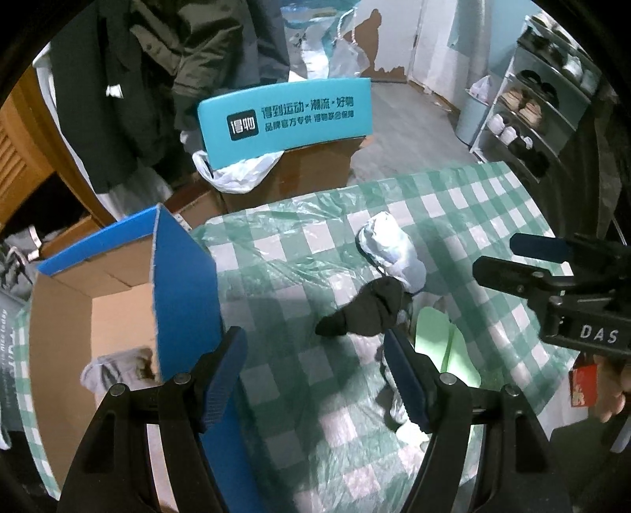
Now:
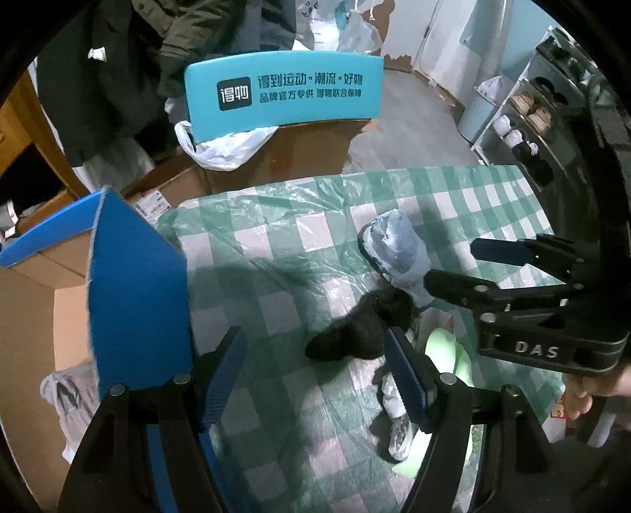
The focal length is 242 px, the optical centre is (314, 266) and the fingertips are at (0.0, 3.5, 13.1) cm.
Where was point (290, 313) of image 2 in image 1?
[302, 303]
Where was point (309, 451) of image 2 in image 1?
[322, 421]
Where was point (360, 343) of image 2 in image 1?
[362, 325]
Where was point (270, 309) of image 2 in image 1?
[286, 300]
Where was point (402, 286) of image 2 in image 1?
[394, 275]
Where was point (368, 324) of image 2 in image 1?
[367, 309]
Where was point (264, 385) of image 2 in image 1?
[282, 361]
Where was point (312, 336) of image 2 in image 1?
[320, 321]
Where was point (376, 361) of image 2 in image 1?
[377, 339]
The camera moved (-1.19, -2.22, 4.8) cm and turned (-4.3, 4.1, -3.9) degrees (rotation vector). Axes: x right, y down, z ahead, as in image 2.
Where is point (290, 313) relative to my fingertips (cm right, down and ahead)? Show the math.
In image 1: (302, 303)
Lens distortion: small
With the camera's turn undone = (302, 303) rotated by (4.3, -4.1, 3.9) degrees = (283, 283)
Parallax in y = 283 - 313 = -30 px
Pixels from centre = 283 - 266 = 17 px
Depth = (focal length * move down - pixels from centre * move ahead) / parallax = (242 * (-2.22) - 17 * 4.8) / (-30) = (-537.24 - 81.6) / (-30) = -618.84 / (-30) = 20.6 cm
Right of the camera = (x - centre x) * depth / focal length = (290 - 314) * 20.6 / 242 = -2.0 cm
Down from the camera = (y - centre y) * depth / focal length = (313 - 266) * 20.6 / 242 = 4.0 cm
From the fingertips = (right, down, depth) - fingertips = (-2.0, 4.0, 20.6) - (0.0, 3.5, 13.1) = (-2.0, 0.5, 7.5) cm
Is that point where the fingertips would close? no
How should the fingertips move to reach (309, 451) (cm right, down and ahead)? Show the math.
In image 1: (322, 421)
Lens distortion: too large to triangulate
Depth ≈ 15.8 cm
Right of the camera ≈ -0.4 cm
Down from the camera ≈ 15.4 cm
From the fingertips = (right, down, depth) - fingertips = (-0.4, 15.4, 15.8) - (0.0, 3.5, 13.1) = (-0.4, 11.9, 2.7) cm
Is that point where the fingertips would close? no
